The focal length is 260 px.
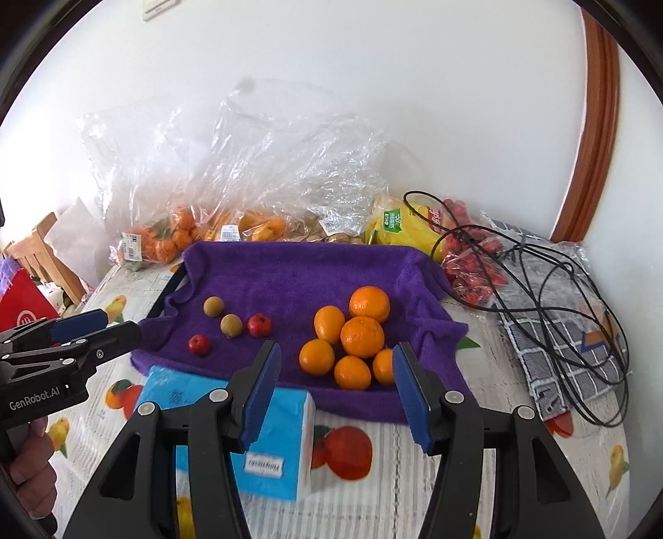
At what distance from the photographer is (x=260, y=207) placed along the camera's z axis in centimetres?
34.9

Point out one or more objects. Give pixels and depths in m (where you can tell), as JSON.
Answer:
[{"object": "blue tissue pack", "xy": [266, 430]}, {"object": "red-fruit bag", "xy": [468, 274], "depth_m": 0.296}, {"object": "purple towel", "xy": [289, 274], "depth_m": 0.346}]

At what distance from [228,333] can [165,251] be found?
0.235 meters

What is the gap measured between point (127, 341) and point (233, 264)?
250 mm

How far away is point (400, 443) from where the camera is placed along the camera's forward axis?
7.44 inches

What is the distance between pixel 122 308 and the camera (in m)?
0.307

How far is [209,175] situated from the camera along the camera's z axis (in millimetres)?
321

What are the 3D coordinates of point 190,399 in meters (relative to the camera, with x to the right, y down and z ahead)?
(-0.114, 0.091, 0.162)

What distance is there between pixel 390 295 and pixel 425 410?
245 mm

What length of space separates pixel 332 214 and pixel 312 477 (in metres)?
0.316

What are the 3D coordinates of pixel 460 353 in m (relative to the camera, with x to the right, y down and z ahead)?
(0.136, 0.078, 0.249)

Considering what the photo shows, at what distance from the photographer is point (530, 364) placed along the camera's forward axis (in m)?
0.210

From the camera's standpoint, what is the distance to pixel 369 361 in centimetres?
23.8

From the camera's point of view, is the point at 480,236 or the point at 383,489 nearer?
the point at 383,489

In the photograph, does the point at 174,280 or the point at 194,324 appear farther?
the point at 174,280

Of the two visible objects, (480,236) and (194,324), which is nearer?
(194,324)

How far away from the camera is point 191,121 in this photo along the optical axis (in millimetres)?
318

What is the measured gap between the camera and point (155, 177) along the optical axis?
1.024 feet
